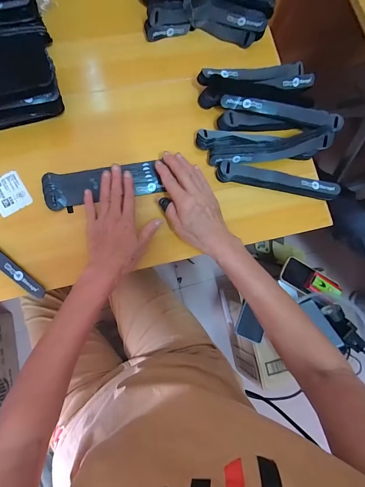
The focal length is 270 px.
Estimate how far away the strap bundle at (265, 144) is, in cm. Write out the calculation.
Edge pixels: (195, 144), (331, 143)
Physical size ≈ 21.6 cm
Size in pixels = √((331 - 195)² + (144 - 143)²) = 136 px
Distance from the camera = focal length · physical size / size in pixels = 270 · 21.6 / 136 = 42.9 cm
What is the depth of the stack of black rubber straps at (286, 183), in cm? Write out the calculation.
Edge pixels: (215, 170), (340, 192)
Physical size ≈ 20.2 cm
Size in pixels = √((340 - 215)² + (192 - 170)²) = 127 px
Distance from the camera = focal length · physical size / size in pixels = 270 · 20.2 / 127 = 42.9 cm
